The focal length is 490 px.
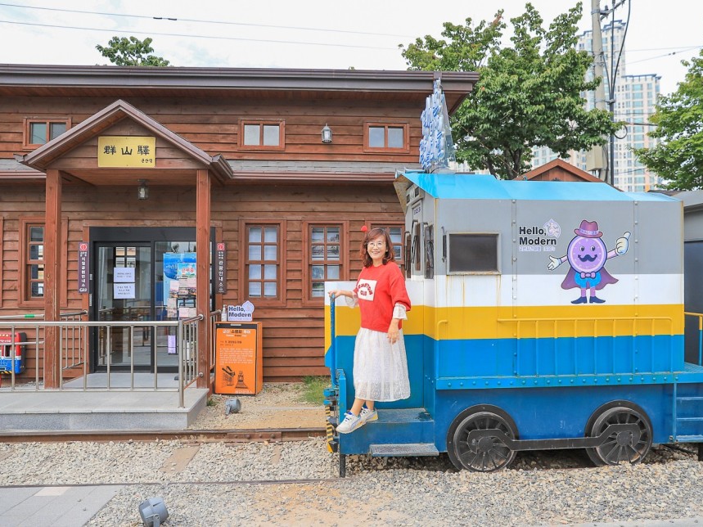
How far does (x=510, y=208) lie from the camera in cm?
446

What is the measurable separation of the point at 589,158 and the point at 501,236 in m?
11.5

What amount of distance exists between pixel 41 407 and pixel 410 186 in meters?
5.00

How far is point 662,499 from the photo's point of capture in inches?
148

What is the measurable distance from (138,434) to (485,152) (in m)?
15.7

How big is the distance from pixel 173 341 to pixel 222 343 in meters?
0.99

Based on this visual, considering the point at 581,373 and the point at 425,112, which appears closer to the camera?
the point at 581,373

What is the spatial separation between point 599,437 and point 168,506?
3.86 m

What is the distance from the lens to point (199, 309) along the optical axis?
6.78 metres

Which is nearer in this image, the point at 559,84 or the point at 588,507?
the point at 588,507

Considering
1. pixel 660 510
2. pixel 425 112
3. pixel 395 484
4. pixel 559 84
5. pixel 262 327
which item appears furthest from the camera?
pixel 559 84

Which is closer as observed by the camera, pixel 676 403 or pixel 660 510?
pixel 660 510

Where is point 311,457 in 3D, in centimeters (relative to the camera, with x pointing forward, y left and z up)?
(508, 41, -202)

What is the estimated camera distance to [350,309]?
15.6 feet

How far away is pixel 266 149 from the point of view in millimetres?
8340

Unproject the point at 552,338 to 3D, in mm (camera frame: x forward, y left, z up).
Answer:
(4492, -1884, -703)

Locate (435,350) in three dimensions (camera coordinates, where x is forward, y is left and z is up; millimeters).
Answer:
(4439, -777, -801)

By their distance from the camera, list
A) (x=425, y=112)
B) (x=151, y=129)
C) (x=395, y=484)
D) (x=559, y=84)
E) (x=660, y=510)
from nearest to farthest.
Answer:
1. (x=660, y=510)
2. (x=395, y=484)
3. (x=425, y=112)
4. (x=151, y=129)
5. (x=559, y=84)

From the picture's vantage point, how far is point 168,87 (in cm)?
801

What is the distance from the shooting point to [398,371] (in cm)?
437

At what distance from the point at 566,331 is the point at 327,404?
2.37 metres

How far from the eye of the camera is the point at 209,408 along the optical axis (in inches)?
261

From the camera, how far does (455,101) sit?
8.70 metres
